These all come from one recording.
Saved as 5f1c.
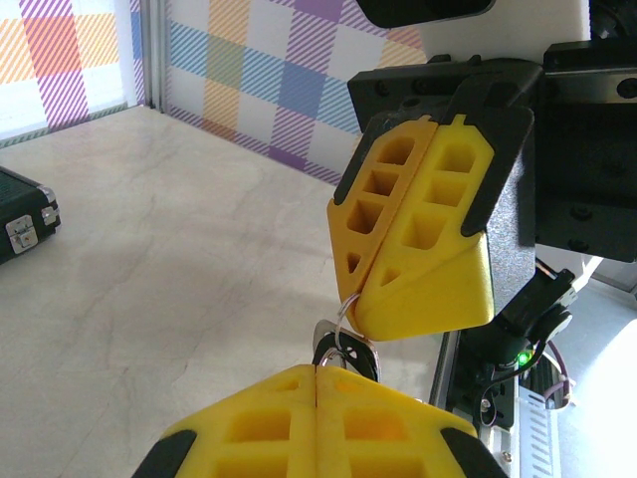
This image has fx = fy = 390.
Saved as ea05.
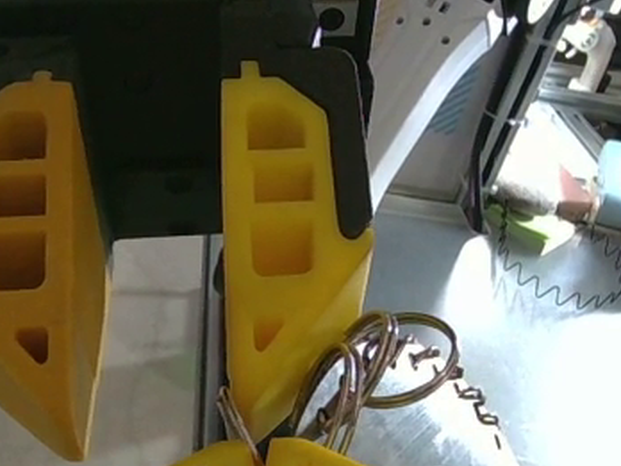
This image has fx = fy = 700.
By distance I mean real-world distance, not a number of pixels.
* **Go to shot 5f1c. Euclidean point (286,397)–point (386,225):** 6 centimeters
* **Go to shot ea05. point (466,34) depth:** 44 centimeters
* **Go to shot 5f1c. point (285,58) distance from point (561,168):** 71 centimeters
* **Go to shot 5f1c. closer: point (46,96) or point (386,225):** point (386,225)
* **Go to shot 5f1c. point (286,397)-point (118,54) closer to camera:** point (286,397)
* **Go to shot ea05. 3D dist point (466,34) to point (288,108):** 34 centimeters
